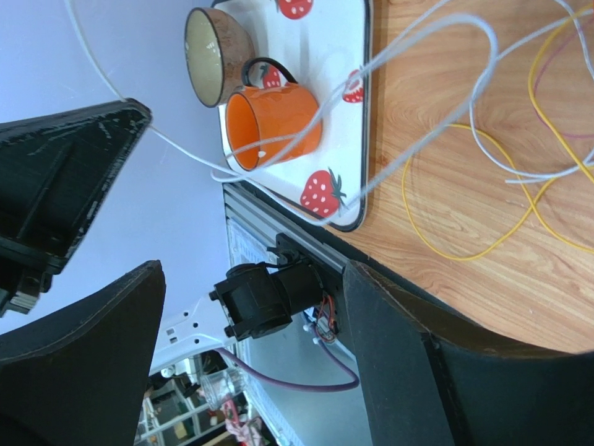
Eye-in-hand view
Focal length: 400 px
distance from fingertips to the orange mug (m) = 0.307
